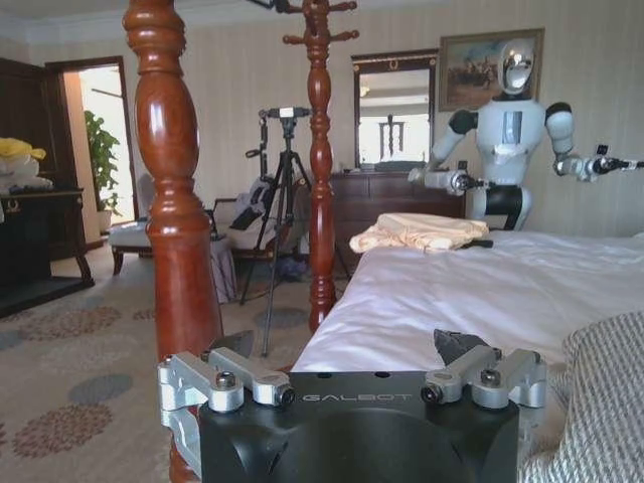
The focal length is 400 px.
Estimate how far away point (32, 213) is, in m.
2.86
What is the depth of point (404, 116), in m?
3.48
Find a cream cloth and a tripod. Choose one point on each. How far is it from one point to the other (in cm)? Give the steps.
Cream cloth: at (424, 231), depth ≈ 143.0 cm
Tripod: at (289, 158), depth ≈ 221.5 cm
Difference across the image ≈ 70.9 cm
Depth difference = 221.5 − 143.0 = 78.5 cm
Total distance = √(difference across the image² + depth difference²) = √(70.9² + 78.5²) = 105.8 cm
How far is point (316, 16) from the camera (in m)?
1.28
